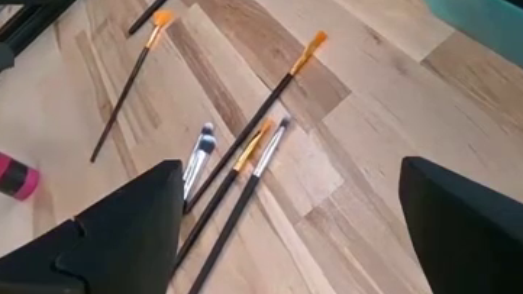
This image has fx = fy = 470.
The camera is separated from the thin dark-handled paintbrush at (319, 41) by 367 millimeters.
To reach the thin dark-handled paintbrush at (319, 41), the hand has to go right.
